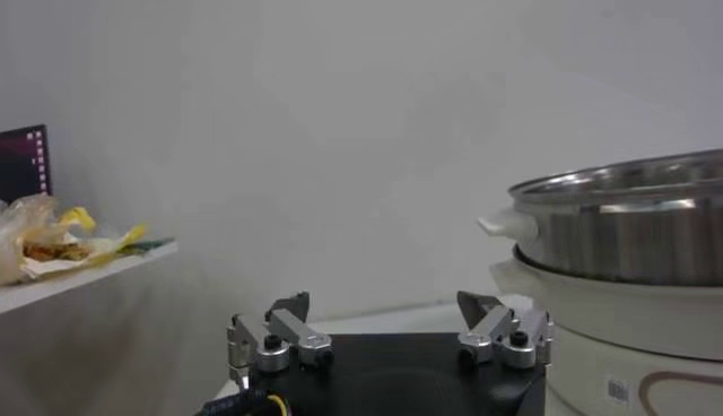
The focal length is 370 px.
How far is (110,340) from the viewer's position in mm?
815

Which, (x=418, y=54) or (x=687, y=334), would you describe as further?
(x=418, y=54)

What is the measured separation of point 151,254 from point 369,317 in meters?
0.388

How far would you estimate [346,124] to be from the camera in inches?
27.32

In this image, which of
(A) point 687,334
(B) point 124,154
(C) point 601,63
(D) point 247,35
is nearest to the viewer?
(A) point 687,334

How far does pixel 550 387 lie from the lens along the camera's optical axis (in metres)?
0.393

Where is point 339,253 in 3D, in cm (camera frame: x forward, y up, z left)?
(72.7, -8.2, 5.0)

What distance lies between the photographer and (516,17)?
0.639m

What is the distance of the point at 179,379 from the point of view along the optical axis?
805 mm

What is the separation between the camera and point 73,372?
2.746 feet

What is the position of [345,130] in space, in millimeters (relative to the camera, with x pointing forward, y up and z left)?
(695, 151, 37)

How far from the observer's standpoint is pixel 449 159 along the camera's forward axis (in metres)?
0.682

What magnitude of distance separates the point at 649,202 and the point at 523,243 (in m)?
0.139

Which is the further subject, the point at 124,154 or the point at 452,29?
the point at 124,154

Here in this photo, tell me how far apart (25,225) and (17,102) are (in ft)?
1.780

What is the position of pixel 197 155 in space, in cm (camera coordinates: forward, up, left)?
(73.4, 11.1, 33.3)

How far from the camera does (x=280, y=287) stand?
0.750 m

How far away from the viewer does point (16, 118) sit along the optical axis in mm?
765

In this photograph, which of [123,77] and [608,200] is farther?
[123,77]

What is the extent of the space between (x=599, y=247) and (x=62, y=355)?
1.070 meters

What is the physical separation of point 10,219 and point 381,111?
540 millimetres

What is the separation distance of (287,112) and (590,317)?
584mm

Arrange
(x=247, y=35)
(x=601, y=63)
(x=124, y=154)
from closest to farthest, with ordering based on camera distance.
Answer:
1. (x=601, y=63)
2. (x=247, y=35)
3. (x=124, y=154)
